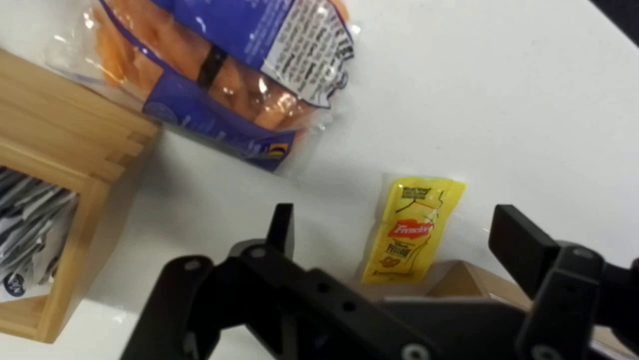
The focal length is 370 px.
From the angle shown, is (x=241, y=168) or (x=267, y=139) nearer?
(x=267, y=139)

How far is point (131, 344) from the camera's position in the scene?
0.261 feet

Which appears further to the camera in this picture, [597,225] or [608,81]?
[597,225]

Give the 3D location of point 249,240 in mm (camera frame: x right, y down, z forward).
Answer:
(-42, 34, 210)

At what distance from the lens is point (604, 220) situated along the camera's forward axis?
0.743 ft

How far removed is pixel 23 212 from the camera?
0.133m

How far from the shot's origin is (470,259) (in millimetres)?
235

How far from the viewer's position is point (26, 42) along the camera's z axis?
0.503ft

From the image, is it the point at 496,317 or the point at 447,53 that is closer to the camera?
the point at 496,317

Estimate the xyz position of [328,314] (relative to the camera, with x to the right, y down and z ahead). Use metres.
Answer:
(0.002, 0.030, 0.082)

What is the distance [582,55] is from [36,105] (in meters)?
0.235

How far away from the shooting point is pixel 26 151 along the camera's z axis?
0.377 feet

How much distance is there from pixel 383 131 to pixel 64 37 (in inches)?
5.72

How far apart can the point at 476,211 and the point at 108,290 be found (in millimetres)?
226

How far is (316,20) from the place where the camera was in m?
0.135

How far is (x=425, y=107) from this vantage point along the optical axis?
0.599 feet

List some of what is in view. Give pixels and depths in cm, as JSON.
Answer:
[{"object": "white counter", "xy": [449, 129], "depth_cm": 19.0}, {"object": "yellow sachet", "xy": [414, 230], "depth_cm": 21.2}]

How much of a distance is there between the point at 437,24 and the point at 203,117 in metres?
0.110
